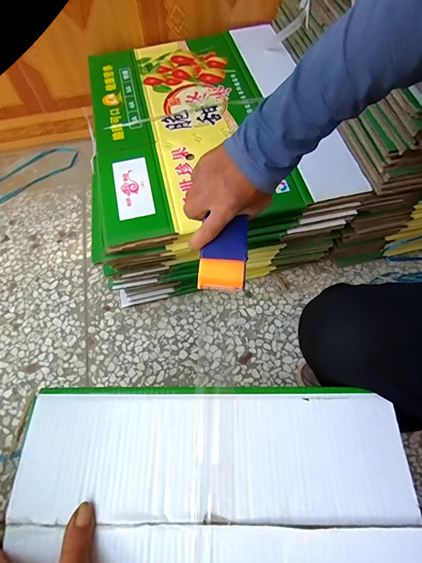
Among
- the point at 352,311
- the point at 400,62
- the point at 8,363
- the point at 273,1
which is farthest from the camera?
the point at 273,1

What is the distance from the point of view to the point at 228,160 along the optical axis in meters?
0.372

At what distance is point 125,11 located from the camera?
84.5 cm

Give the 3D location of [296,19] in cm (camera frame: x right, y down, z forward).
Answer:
(20.7, -63.2, 79.6)

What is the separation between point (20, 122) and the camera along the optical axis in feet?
3.346

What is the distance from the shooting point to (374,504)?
309 mm

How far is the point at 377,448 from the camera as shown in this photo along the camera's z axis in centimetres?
33.3

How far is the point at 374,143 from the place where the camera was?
1.962 feet

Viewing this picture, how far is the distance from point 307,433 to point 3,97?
115.6 cm

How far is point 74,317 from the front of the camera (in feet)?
2.678

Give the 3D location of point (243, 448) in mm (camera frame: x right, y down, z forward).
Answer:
(34, 173, 341)

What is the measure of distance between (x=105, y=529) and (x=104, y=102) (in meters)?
0.822

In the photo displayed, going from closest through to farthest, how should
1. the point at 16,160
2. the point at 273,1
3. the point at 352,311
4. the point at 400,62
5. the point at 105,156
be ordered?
1. the point at 400,62
2. the point at 352,311
3. the point at 105,156
4. the point at 273,1
5. the point at 16,160

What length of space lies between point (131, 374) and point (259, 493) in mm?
484

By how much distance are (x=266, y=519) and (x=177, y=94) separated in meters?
0.833

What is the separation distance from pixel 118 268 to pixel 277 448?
1.518ft

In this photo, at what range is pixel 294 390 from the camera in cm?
36.5

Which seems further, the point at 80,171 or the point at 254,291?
the point at 80,171

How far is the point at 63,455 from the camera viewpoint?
1.122 feet

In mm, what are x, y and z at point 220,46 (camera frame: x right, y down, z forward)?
(25, -628, 883)

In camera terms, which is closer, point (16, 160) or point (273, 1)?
point (273, 1)

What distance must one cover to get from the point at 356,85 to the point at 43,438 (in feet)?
1.525

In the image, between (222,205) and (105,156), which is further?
(105,156)
